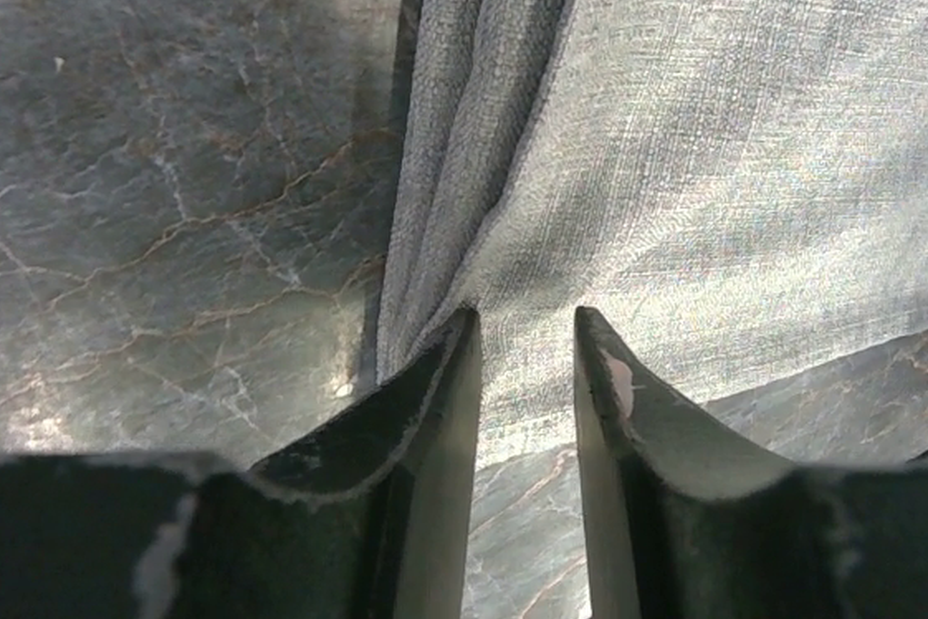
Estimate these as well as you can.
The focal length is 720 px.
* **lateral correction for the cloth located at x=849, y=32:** right
